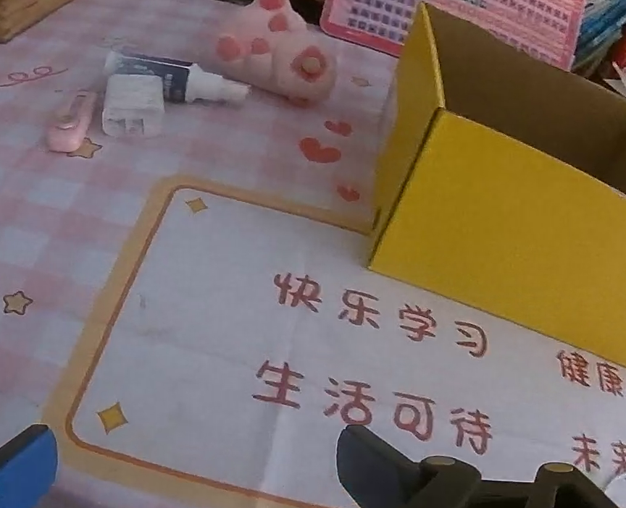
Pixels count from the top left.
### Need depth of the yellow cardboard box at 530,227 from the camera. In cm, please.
29.2 cm

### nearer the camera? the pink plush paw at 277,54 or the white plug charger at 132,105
the white plug charger

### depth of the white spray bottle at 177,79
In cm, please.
40.0 cm

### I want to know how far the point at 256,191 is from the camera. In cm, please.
36.2 cm

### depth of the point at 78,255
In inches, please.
11.1 in

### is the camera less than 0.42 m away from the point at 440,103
yes

